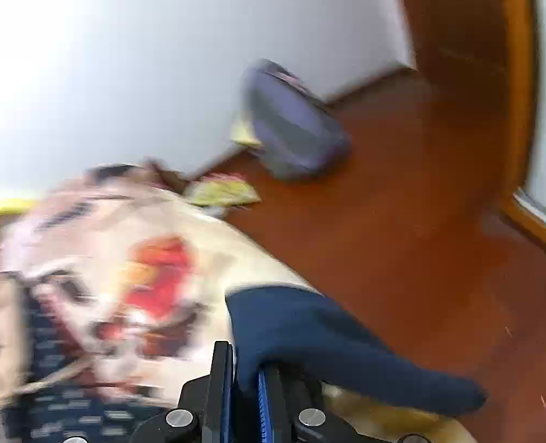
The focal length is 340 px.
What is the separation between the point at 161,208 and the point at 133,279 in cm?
14.7

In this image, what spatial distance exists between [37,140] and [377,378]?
1.343 m

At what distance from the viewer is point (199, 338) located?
0.341 meters

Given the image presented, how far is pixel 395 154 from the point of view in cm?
124.3

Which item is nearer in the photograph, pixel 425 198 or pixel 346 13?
pixel 425 198

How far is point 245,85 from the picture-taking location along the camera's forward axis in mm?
1360

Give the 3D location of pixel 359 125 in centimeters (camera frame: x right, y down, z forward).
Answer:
(39.8, -44.5, 146.6)

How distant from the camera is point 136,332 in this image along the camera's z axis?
0.372 meters

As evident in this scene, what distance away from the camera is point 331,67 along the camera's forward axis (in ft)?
4.950

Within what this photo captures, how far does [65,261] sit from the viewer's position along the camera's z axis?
1.402ft

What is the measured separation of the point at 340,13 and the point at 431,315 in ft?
4.582

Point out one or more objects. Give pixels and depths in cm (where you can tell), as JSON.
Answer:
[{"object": "backpack", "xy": [292, 128], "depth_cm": 123.4}, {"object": "wooden floor", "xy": [411, 248], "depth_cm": 92.1}, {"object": "plain navy sleeve", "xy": [335, 346]}]

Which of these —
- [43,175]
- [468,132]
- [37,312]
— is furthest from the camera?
[468,132]

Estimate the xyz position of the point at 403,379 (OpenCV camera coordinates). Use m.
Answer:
(0.057, 0.063, 0.121)

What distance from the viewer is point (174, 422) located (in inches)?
2.62

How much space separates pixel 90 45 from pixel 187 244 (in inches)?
40.11

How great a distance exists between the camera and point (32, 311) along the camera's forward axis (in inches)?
13.38

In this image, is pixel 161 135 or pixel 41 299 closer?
pixel 41 299
